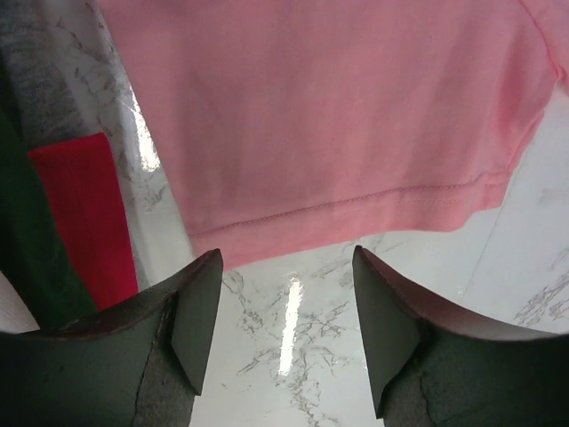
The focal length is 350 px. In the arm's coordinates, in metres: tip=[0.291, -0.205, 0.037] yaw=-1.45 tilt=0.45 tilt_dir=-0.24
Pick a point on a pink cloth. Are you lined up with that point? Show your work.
Pink cloth: pixel (313, 124)
Going straight down, the gripper lands at: (277, 228)
Offset right in the image ≈ 0.016 m
Offset up in the image ≈ 0.051 m
Image right, in the arm's axes = (cos(yaw), sin(yaw)) = (cos(-1.45), sin(-1.45)) = (0.121, -0.993)
Image up, in the arm's axes = (-sin(yaw), cos(yaw)) = (0.993, 0.121)
Move = offset right · image right + offset up · image up = 0.016 · (0.121, -0.993) + 0.051 · (0.993, 0.121) = (0.053, -0.010) m
Goal = tip + move = (0.291, -0.205) + (0.053, -0.010) = (0.344, -0.215) m
Length of the move = √(0.053² + (-0.010)²) = 0.054 m
Lined up (within 0.02 m)? 0.054 ≥ 0.02, so no
